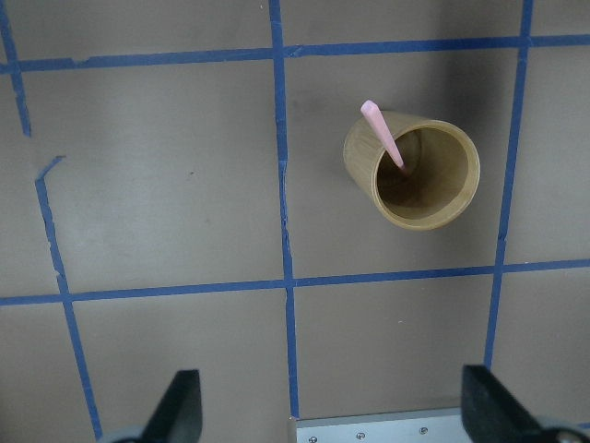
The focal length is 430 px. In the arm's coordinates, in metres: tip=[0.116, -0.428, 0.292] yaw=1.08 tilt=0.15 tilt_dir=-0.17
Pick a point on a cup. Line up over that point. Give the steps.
Cup: pixel (422, 198)
Where the gripper would land: (294, 206)
Error right in the picture ~ 0.107 m
Error up in the picture ~ 0.020 m
Picture right, in the arm's axes = (cos(yaw), sin(yaw)) = (cos(1.08), sin(1.08)) = (0.471, 0.882)
Picture up, in the arm's axes = (-sin(yaw), cos(yaw)) = (-0.882, 0.471)
Move = error right * picture right + error up * picture up = 0.107 * (0.471, 0.882) + 0.020 * (-0.882, 0.471) = (0.033, 0.104) m
New position = tip + move = (0.116, -0.428) + (0.033, 0.104) = (0.149, -0.324) m
Length of the move = sqrt(0.033**2 + 0.104**2) = 0.109 m
Already lined up (within 0.02 m)? 0.109 >= 0.02, so no
